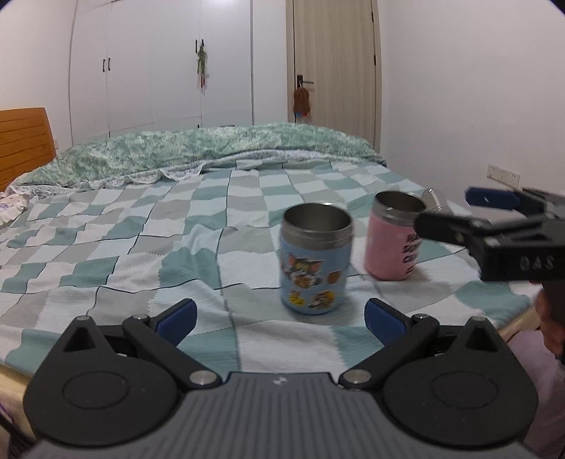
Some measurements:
ok so the point at column 109, row 48 and the pink cup located at column 390, row 240, which one is further away from the camera in this shot
=> The point at column 109, row 48
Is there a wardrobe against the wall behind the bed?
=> Yes, there is a wardrobe behind the bed.
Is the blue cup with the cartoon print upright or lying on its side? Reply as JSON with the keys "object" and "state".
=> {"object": "blue cartoon cup", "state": "upright"}
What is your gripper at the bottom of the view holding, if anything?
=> Nothing
Quick one: depth of the checked bed cover located at column 124, row 254? I need it in inches.
=> Approximately 16.1 inches
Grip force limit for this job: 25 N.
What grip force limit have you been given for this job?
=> The grip force limit for this job is 25 N.
